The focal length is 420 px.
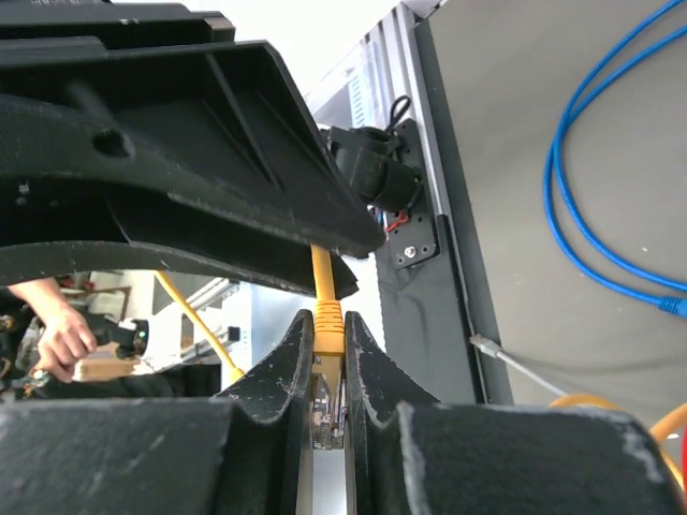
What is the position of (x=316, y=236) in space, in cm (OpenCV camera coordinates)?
(-0.8, -0.7, 12.6)

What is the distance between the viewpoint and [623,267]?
346mm

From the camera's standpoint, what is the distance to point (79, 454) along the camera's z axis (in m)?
0.031

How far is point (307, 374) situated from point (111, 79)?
96mm

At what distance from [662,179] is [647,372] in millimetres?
155

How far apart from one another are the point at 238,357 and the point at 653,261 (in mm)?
701

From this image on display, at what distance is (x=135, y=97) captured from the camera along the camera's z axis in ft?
0.401

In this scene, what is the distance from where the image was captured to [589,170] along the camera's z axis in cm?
38.1

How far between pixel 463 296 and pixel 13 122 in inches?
17.25

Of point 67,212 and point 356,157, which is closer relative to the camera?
point 67,212

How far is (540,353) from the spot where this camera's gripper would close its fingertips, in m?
0.313

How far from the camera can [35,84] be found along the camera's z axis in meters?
0.103

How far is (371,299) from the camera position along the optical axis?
57.4 cm

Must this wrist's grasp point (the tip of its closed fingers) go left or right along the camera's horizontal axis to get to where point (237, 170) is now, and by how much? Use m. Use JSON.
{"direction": "left", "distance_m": 0.028}

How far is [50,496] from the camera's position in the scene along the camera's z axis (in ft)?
0.097

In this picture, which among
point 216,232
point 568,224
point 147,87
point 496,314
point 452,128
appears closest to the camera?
point 147,87

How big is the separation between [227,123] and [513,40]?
454 millimetres

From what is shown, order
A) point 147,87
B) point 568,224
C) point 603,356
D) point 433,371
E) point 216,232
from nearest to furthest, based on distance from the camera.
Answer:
1. point 147,87
2. point 216,232
3. point 603,356
4. point 568,224
5. point 433,371

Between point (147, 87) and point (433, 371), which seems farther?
point (433, 371)

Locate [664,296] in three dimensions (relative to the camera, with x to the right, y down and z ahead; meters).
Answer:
(0.246, 0.027, 0.318)

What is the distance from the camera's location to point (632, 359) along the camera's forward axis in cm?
33.2

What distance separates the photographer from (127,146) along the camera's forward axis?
0.108m

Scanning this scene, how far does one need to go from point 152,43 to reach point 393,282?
441mm

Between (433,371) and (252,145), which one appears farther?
(433,371)

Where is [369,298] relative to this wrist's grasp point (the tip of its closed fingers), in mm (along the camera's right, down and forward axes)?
(40, 32, 428)

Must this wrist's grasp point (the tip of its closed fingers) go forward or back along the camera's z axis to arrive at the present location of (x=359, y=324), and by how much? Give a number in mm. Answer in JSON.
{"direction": "back", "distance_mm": 23}

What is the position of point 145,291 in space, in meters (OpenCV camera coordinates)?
(-1.832, 0.280, 3.873)
